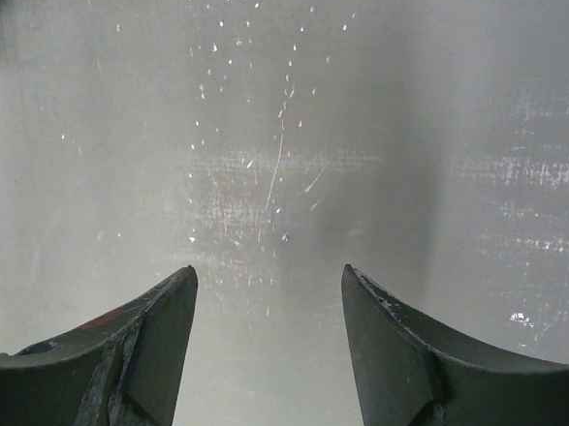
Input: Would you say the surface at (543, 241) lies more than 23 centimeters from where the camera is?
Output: Nope
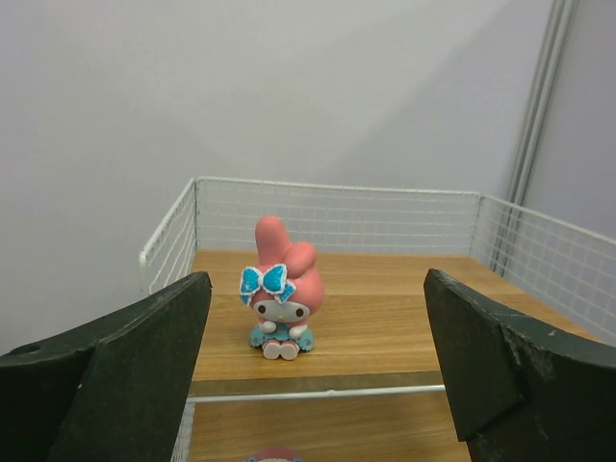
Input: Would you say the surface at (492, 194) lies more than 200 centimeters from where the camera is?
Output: Nope
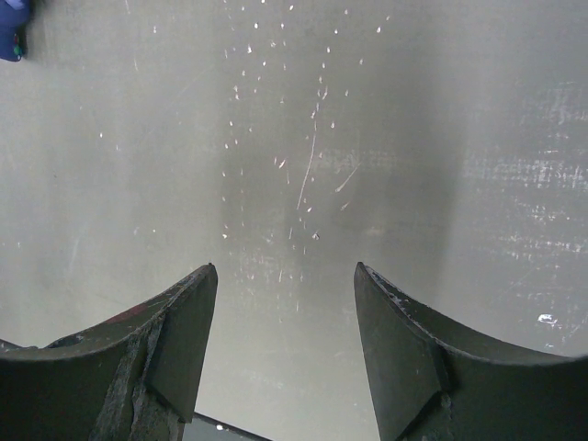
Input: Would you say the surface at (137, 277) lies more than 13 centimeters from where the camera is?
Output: Yep
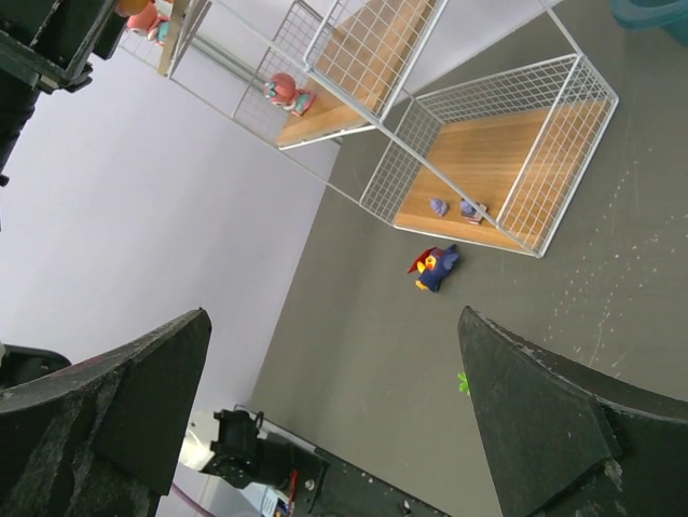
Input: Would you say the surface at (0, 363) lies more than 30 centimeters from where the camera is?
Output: Yep
